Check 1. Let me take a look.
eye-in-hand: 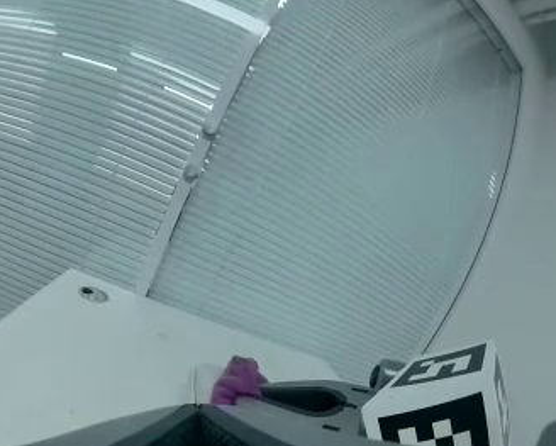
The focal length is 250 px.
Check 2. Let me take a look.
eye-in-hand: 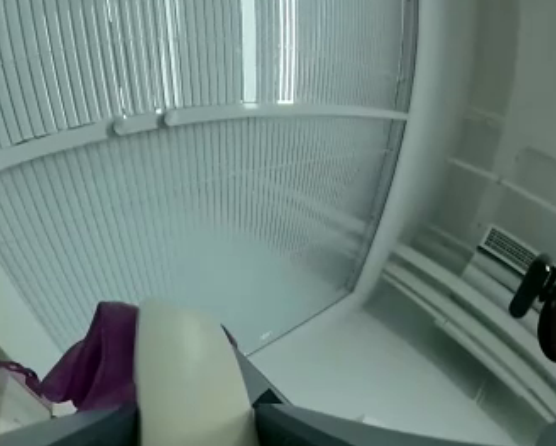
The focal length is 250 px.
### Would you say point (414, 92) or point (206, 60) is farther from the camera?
point (414, 92)

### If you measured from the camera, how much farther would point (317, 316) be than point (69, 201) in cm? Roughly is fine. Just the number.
110

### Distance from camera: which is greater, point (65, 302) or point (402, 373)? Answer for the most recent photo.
point (402, 373)

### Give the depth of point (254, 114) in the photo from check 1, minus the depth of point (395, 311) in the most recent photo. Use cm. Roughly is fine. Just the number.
-156

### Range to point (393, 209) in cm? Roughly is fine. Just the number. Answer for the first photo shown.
82

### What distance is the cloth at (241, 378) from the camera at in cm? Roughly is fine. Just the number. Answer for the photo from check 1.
20

